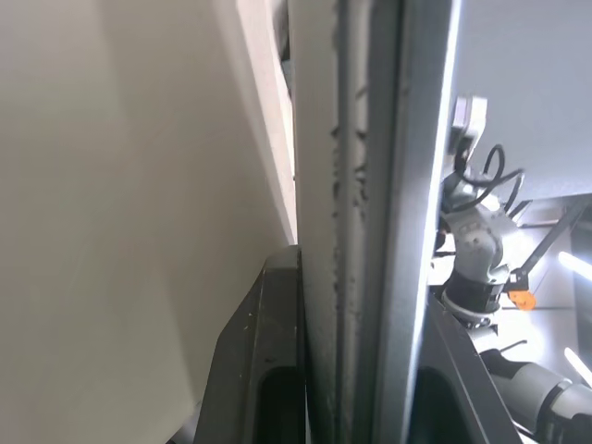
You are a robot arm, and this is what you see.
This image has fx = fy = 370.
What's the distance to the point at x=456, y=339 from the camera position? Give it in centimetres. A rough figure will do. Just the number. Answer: 7
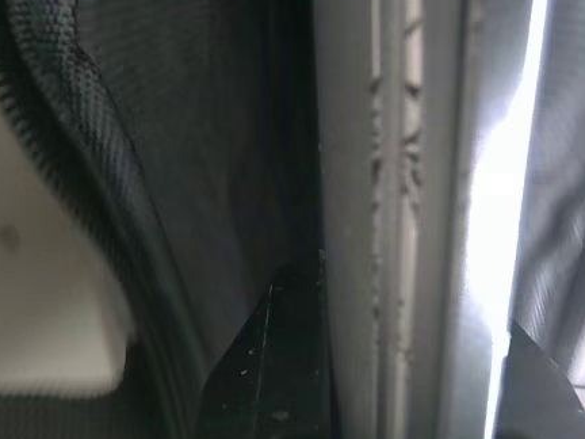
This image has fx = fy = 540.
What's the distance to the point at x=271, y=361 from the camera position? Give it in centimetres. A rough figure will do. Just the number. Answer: 6
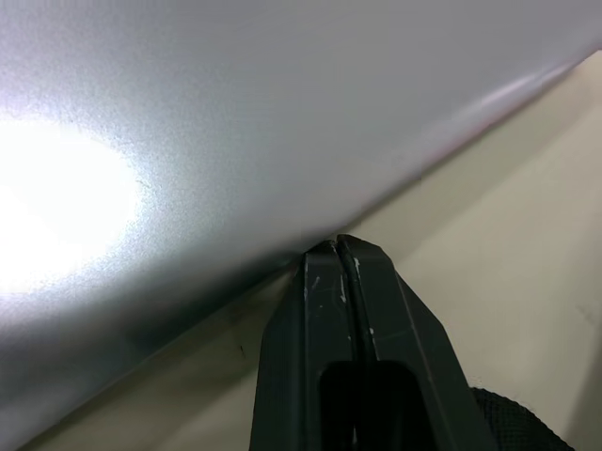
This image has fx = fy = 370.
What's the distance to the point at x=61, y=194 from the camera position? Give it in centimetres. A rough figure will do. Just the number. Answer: 6
